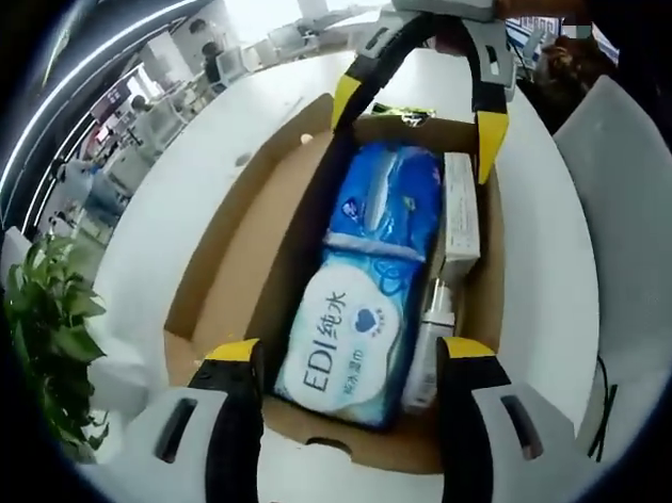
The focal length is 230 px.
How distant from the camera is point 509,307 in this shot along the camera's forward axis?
17.5 centimetres

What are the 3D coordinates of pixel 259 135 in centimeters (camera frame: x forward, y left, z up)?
(42.3, 16.7, 24.7)

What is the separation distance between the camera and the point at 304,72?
57.8 cm

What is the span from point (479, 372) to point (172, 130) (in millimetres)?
3031

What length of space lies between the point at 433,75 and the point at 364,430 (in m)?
0.677

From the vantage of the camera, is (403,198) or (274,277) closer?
(274,277)

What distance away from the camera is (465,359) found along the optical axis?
0.255 feet

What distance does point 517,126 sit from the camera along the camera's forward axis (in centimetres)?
27.0

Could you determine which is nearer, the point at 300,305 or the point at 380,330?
the point at 380,330

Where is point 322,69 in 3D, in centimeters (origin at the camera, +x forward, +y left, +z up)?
(55.4, 5.0, 58.1)

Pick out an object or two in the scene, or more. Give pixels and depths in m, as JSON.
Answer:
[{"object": "blue pack", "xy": [383, 204], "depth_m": 0.192}, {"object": "EDI wipes pack", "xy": [351, 342], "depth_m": 0.146}, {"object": "open shoe box", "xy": [223, 278], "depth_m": 0.251}, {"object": "white tabletop", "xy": [154, 225], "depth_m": 0.403}]

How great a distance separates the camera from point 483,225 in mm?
165

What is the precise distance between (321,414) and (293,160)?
28.3 centimetres

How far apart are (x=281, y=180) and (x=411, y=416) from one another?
0.293m

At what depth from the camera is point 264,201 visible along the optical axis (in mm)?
286

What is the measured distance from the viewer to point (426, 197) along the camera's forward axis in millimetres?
207

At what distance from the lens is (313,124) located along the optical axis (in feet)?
0.822

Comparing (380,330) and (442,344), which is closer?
(442,344)
